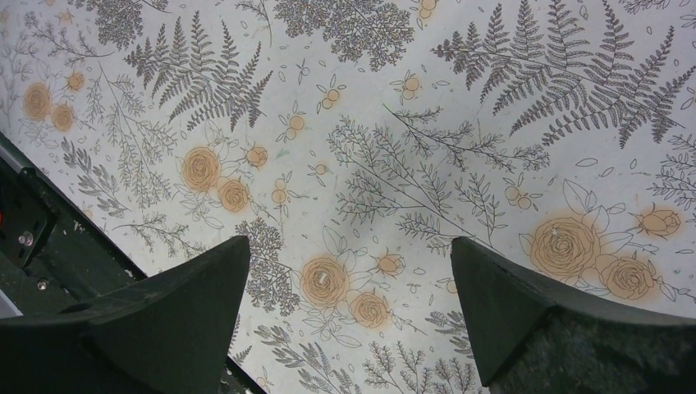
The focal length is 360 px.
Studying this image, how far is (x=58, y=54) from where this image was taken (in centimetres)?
35.9

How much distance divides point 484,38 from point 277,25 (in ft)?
0.535

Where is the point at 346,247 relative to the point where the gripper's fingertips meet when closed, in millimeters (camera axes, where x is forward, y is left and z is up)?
(127, 3, -18)

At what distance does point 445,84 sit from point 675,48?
13.8 centimetres

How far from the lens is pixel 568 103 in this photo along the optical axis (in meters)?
0.234

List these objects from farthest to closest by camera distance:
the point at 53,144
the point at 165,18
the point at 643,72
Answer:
the point at 53,144 → the point at 165,18 → the point at 643,72

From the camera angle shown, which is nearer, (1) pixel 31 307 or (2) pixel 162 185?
(2) pixel 162 185

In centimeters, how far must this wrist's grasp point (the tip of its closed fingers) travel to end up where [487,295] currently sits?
6.0

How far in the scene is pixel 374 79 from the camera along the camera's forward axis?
0.886ft

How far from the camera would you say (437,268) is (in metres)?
0.258

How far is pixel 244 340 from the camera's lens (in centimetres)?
30.1

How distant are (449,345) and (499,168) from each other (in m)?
0.131

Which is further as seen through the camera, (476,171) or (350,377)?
(350,377)

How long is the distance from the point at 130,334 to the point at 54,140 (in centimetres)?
40.1

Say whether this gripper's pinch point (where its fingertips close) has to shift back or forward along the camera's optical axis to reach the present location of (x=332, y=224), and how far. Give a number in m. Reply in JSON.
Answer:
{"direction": "forward", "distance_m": 0.130}

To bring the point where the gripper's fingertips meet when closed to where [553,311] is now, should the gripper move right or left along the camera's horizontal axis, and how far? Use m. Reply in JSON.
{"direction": "right", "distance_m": 0.043}

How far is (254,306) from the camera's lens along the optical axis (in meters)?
0.299

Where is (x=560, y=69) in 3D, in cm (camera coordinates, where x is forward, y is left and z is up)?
(23.6, -14.0, 8.8)

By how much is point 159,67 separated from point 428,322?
321mm

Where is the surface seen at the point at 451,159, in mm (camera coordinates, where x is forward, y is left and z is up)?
(255, -72, 30)

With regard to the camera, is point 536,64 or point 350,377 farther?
point 350,377

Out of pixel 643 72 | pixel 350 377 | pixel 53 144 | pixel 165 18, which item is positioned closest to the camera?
pixel 643 72

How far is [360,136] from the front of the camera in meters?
0.273

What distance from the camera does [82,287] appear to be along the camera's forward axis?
34.8 centimetres

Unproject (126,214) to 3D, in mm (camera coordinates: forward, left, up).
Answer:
(335, 213, -12)

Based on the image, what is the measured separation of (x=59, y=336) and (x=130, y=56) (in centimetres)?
36.2

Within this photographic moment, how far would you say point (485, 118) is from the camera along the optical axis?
0.249 metres
